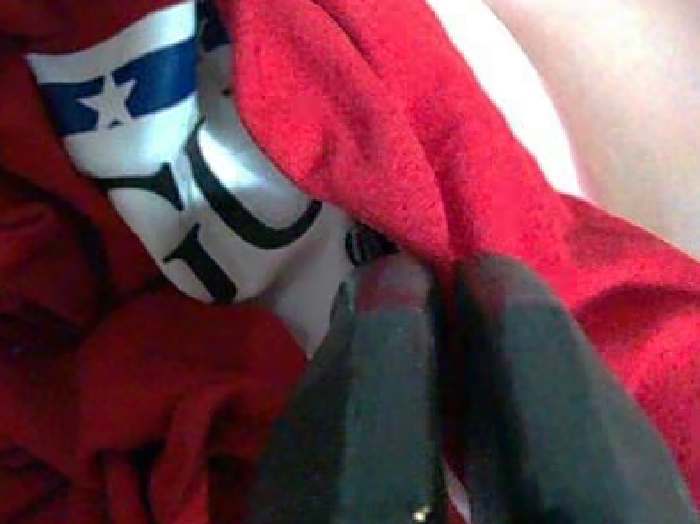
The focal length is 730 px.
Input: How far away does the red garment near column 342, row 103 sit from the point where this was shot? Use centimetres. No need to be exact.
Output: 10 centimetres
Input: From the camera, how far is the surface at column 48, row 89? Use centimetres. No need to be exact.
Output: 12 centimetres
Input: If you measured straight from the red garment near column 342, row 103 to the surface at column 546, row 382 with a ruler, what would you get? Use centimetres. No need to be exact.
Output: 5 centimetres
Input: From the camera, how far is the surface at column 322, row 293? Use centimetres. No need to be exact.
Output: 13 centimetres
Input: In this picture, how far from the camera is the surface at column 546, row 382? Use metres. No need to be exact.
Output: 0.07 metres
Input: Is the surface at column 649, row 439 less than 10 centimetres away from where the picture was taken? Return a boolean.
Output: true
